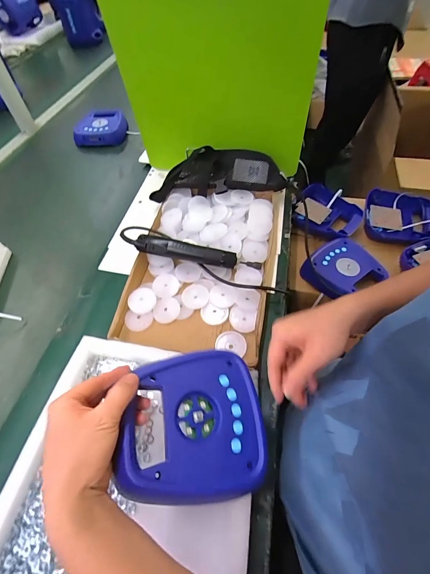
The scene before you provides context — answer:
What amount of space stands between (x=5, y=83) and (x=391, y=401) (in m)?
1.199

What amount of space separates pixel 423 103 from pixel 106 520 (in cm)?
180.9

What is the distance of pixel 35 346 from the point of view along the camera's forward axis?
53.2 cm

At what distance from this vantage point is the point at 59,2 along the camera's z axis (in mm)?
1251

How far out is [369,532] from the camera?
24.0 cm

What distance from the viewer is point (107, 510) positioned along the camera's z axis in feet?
0.883

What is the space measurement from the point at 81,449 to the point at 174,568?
0.426 ft

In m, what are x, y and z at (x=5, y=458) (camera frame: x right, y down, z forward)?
(-0.301, 0.244, 0.417)

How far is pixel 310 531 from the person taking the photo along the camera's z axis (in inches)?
13.69

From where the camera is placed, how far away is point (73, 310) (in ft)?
1.779

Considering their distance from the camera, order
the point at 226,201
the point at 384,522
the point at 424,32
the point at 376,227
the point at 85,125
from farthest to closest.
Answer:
the point at 424,32 → the point at 85,125 → the point at 376,227 → the point at 226,201 → the point at 384,522

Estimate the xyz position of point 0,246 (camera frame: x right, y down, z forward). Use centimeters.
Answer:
(-46.4, -9.1, 59.9)

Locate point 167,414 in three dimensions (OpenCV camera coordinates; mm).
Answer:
(-55, 146, 337)

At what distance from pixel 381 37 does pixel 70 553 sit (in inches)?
66.24

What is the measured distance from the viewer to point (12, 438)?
0.433 m

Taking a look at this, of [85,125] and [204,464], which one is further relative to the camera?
[85,125]

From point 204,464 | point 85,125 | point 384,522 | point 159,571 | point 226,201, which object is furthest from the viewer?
point 85,125

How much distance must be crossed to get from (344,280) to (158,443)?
0.497 metres

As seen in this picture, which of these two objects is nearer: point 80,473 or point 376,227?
point 80,473

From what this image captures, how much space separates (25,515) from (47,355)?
22.1 centimetres

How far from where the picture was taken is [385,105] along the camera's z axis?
1436mm

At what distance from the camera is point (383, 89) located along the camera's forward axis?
1.351 meters

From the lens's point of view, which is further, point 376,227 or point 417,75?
point 417,75
